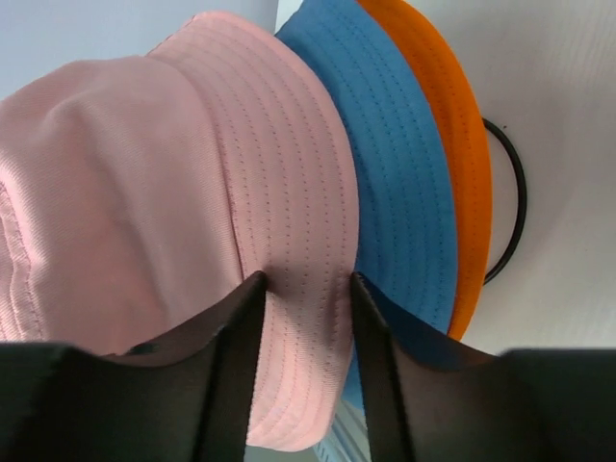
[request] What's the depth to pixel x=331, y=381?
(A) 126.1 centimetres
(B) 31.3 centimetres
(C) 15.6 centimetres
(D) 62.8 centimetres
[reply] (C)
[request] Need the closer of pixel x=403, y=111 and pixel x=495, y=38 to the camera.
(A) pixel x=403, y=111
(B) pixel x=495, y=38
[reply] (A)
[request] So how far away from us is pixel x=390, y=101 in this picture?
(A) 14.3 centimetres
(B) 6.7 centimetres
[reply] (A)
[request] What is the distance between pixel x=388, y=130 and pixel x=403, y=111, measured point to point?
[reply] 0.9 centimetres
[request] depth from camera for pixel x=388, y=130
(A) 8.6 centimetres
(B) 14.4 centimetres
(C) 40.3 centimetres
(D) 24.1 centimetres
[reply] (B)
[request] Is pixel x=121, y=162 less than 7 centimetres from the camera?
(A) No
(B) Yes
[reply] (A)
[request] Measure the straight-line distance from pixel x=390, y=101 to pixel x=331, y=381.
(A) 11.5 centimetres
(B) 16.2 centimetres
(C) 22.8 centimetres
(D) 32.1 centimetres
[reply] (A)
